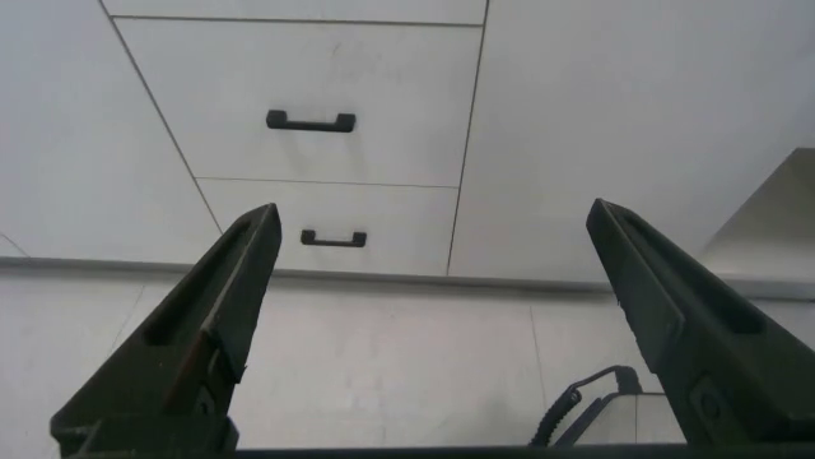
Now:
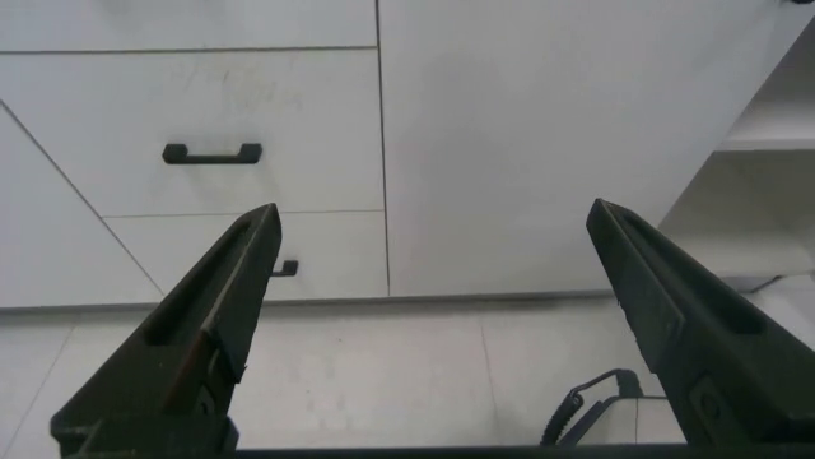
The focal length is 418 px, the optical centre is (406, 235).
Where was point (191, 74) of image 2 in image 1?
[306, 44]
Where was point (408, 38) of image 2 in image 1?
[512, 19]
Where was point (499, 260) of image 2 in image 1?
[560, 247]
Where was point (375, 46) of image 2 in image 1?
[481, 25]
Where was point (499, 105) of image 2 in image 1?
[588, 89]
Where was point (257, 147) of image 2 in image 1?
[352, 117]
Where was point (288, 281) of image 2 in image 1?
[356, 252]
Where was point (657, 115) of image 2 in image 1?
[742, 107]
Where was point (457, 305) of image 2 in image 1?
[507, 292]
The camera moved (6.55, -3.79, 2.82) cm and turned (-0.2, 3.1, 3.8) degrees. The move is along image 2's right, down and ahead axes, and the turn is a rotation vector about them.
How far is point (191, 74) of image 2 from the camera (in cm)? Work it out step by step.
Same point in image 1: (306, 44)
Lens distortion: small
With the camera's turn undone = (306, 44) rotated by (0.2, -3.1, -3.8) degrees = (269, 47)
Parallax in x = 269 − 191 = 78 px
Pixels from centre = 269 − 406 = -137 px
Depth = (focal length × move right − pixels from centre × move ahead) / parallax = (418 × 6.55 − (-137) × 2.82) / 78 = (2737.9 − (-386.34)) / 78 = 3124.24 / 78 = 40.1 cm
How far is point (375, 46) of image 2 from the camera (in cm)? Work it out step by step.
Same point in image 1: (481, 25)
Lens distortion: small
With the camera's turn undone = (481, 25) rotated by (0.2, -3.1, -3.8) degrees = (444, 21)
Parallax in x = 444 − 375 = 69 px
Pixels from centre = 444 − 406 = 38 px
Depth = (focal length × move right − pixels from centre × move ahead) / parallax = (418 × 6.55 − 38 × 2.82) / 69 = (2737.9 − 107.16) / 69 = 2630.74 / 69 = 38.1 cm
